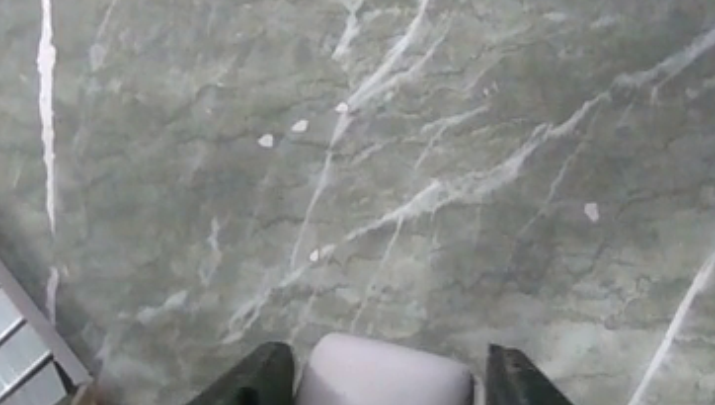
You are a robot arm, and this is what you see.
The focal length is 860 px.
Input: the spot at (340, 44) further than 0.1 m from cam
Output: yes
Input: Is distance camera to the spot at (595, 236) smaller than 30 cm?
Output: yes
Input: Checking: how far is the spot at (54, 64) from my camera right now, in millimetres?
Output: 265 mm.
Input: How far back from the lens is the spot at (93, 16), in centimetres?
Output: Roughly 26.1 cm.
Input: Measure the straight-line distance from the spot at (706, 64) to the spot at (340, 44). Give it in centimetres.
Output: It comes to 9.8 cm.
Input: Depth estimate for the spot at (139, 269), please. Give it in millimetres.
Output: Depth: 264 mm.
